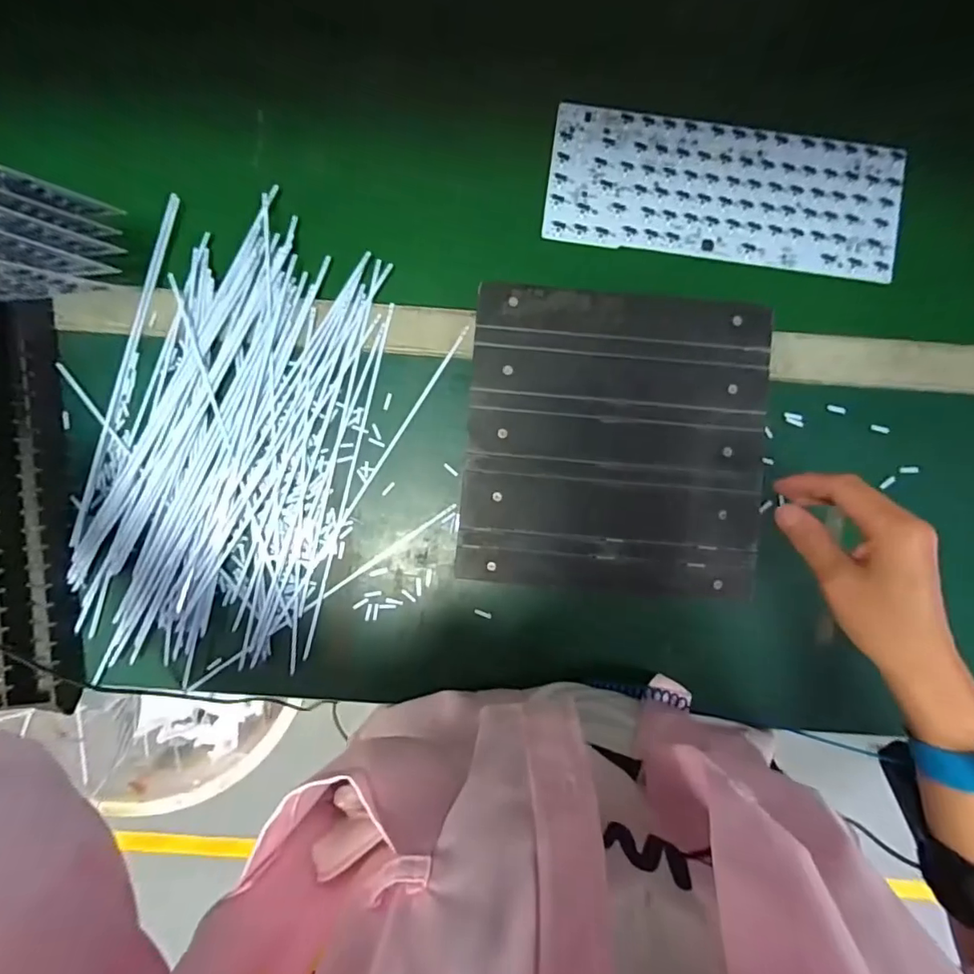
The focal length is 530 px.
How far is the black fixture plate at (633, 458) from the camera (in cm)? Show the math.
Edge pixels: (467, 438), (766, 438)
Actual size: about 24.9 cm
Size in the image = 766 - 467 = 299 px
Depth = focal length * actual size / size in the image = 530 * 24.9 / 299 = 44.1 cm
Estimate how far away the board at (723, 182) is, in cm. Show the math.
Edge pixels: (549, 170), (900, 219)
Actual size: about 31.3 cm
Size in the image = sqrt((900 - 549)^2 + (219 - 170)^2) = 354 px
Depth = focal length * actual size / size in the image = 530 * 31.3 / 354 = 46.9 cm
